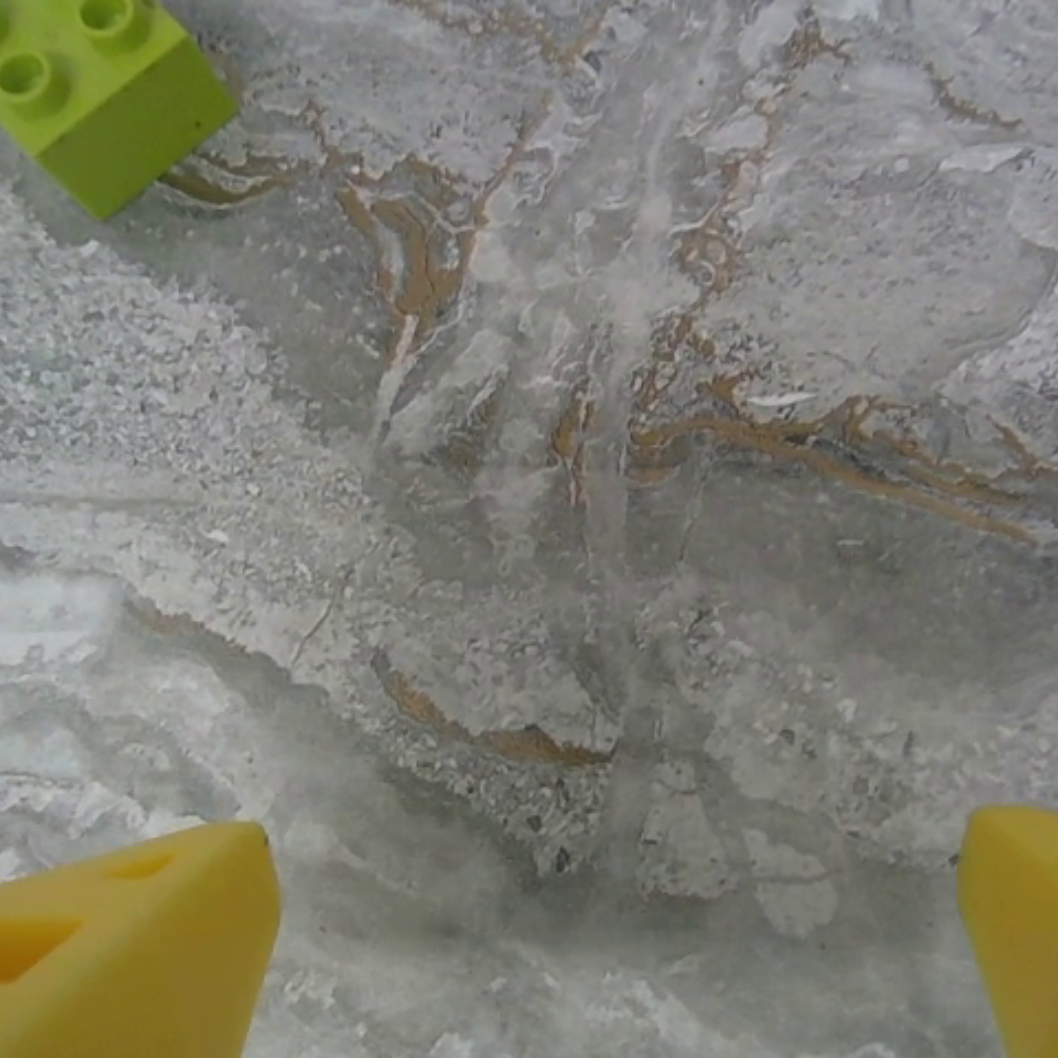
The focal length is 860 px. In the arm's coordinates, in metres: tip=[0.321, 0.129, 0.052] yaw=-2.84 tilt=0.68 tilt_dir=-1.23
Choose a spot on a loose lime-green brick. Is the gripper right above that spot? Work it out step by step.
Loose lime-green brick: pixel (58, 89)
Spot straight below the gripper: (622, 823)
Error right in the picture ≈ -0.084 m
Error up in the picture ≈ 0.110 m
Picture right, in the arm's axes = (cos(yaw), sin(yaw)) = (cos(-2.84), sin(-2.84)) = (-0.955, -0.297)
Picture up, in the arm's axes = (-sin(yaw), cos(yaw)) = (0.297, -0.955)
Move = error right · picture right + error up · picture up = -0.084 · (-0.955, -0.297) + 0.110 · (0.297, -0.955) = (0.113, -0.080) m
Goal = tip + move = (0.321, 0.129) + (0.113, -0.080) = (0.434, 0.049) m
Length of the move = √(0.113² + (-0.080)²) = 0.138 m
Lined up (within 0.02 m)? 0.138 ≥ 0.02, so no
